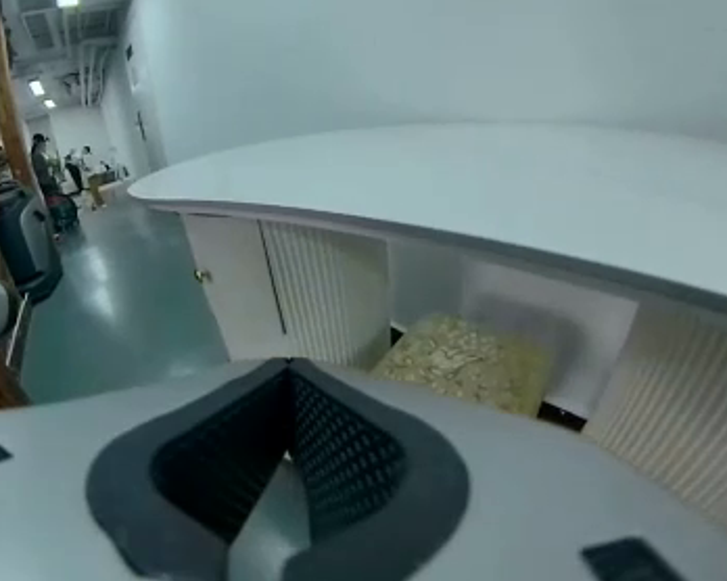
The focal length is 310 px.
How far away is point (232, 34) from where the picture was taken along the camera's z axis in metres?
0.967

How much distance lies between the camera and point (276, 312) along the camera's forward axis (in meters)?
0.512

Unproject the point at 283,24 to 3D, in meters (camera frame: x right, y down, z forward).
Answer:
(-0.240, -0.879, 0.787)

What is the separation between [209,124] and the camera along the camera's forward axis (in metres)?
1.446

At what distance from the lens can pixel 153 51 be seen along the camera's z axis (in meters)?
1.605

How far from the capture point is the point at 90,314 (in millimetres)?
1367

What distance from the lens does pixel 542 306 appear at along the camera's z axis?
2.283ft

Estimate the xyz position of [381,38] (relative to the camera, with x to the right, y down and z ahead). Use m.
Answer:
(0.071, -0.613, 0.633)

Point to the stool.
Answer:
[466, 358]

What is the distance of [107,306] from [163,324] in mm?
481

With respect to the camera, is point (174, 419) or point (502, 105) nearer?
point (174, 419)

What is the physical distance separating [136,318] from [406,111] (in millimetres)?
1537

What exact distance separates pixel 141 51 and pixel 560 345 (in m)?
3.408

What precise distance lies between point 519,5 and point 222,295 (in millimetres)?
773

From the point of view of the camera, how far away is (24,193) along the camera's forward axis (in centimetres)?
125.6

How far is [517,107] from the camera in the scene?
21.67 inches

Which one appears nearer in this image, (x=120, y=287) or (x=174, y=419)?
(x=174, y=419)
